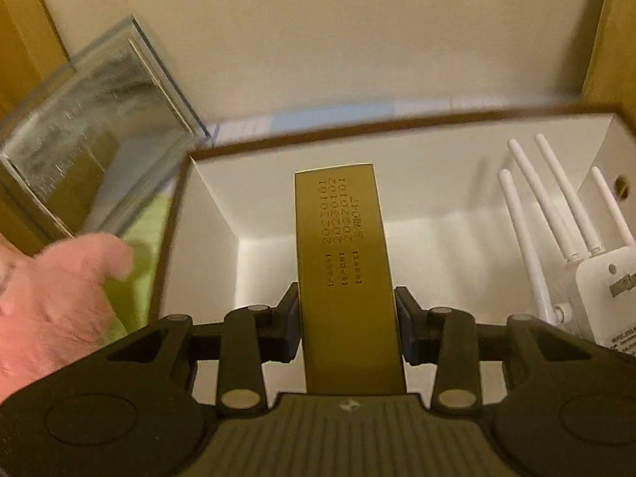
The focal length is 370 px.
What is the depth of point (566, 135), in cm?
25.3
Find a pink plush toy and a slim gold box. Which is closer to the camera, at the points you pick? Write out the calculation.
Pink plush toy: at (55, 303), depth: about 18.1 cm
Slim gold box: at (349, 321), depth: about 12.1 cm
Depths: 12.1 < 18.1
Closer: slim gold box
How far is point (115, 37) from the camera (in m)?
0.297
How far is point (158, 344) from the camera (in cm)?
8.1
